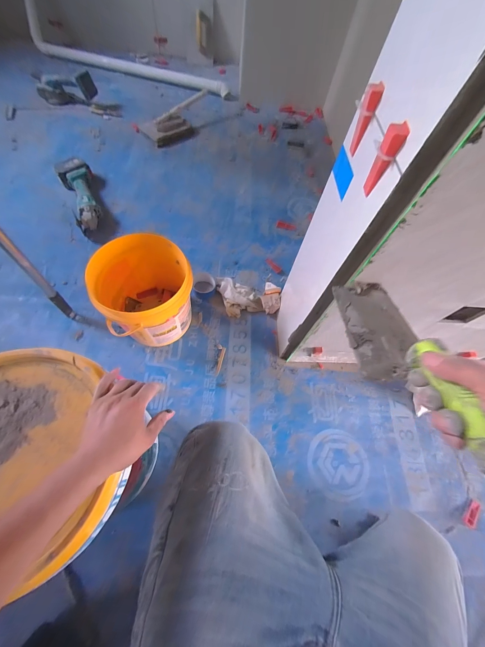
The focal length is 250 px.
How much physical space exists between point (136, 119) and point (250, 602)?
1807 millimetres

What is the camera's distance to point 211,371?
753mm

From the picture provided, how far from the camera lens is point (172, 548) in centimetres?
35.2

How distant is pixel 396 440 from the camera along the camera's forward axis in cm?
70.5

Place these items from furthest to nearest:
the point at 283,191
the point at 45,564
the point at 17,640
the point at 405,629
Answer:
the point at 283,191 → the point at 17,640 → the point at 405,629 → the point at 45,564

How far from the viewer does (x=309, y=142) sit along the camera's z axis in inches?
51.31

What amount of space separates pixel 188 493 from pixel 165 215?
963 mm

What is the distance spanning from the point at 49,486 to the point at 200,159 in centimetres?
133.6

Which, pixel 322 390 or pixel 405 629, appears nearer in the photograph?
pixel 405 629

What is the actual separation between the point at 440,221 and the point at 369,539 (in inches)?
20.70

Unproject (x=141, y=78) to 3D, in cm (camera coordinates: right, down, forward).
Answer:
(-58.9, -142.1, 147.4)

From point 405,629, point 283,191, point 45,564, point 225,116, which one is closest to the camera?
point 45,564

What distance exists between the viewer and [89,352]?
0.71 meters

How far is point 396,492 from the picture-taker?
0.66 meters

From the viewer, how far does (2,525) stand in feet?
0.81

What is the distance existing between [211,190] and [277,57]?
2.907ft

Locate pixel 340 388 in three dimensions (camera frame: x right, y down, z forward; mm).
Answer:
(298, 197, 770)

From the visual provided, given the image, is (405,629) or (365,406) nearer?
(405,629)

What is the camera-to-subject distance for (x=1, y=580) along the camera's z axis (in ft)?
0.78

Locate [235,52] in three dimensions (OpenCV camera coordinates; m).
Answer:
(-0.048, -1.863, 1.746)

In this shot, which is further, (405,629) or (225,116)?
(225,116)

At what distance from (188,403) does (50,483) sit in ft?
1.41

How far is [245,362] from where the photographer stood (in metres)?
0.78
